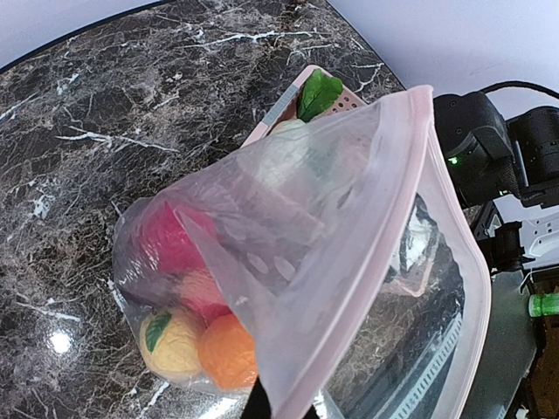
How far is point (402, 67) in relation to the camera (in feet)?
2.062

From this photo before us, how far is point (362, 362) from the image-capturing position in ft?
1.329

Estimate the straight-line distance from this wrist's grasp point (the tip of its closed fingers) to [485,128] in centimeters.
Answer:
20.2

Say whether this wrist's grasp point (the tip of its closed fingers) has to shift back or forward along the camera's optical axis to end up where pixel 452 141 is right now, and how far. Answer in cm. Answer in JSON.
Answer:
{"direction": "forward", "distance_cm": 9.6}

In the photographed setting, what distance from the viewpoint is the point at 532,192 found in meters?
0.190

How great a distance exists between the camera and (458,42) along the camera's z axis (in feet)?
1.607

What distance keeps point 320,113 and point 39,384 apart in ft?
1.716

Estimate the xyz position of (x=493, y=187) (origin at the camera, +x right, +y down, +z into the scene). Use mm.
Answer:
(199, -21, 219)

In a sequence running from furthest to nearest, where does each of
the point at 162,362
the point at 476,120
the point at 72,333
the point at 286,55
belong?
the point at 286,55, the point at 72,333, the point at 162,362, the point at 476,120

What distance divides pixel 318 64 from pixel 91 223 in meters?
0.464

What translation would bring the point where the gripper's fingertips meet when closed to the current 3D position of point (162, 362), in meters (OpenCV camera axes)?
(-0.102, 0.085, 0.146)

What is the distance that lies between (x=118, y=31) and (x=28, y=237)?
1.116 feet

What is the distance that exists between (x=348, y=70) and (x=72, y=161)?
0.512m

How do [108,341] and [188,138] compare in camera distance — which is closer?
[108,341]

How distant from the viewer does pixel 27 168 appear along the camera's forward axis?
0.288m

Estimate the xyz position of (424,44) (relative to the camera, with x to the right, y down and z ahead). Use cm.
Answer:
(34.9, -38.1, 55.0)

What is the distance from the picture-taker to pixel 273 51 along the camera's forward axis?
1.578ft

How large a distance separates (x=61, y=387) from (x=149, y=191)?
264mm

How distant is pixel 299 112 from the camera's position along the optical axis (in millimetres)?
410

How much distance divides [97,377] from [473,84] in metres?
0.839

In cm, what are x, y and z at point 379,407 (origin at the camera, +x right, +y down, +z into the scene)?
(17.4, 31.8, 39.2)

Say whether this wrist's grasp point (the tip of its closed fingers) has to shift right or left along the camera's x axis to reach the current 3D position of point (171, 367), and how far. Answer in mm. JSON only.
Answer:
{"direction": "left", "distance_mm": 94}

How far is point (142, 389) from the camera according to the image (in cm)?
27.9

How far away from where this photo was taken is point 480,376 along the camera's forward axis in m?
0.474

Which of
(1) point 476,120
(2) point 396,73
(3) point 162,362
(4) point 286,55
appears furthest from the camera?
(2) point 396,73

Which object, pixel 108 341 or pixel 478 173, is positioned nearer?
pixel 478 173

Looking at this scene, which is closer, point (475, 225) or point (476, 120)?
point (476, 120)
